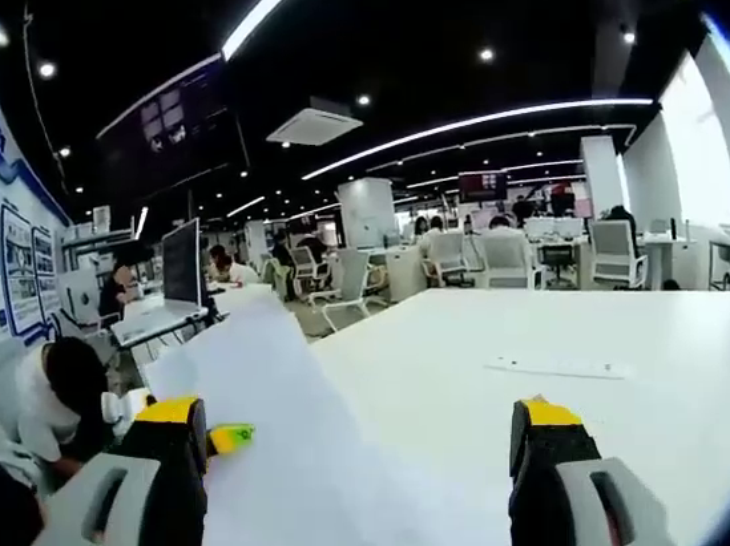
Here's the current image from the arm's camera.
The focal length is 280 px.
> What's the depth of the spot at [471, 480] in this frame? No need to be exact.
23 cm
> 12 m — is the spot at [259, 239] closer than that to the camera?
Yes
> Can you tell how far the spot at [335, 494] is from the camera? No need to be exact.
24 cm
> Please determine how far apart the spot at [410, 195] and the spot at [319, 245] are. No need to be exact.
187 cm
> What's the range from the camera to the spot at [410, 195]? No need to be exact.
495 cm
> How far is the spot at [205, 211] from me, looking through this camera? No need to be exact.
468 cm
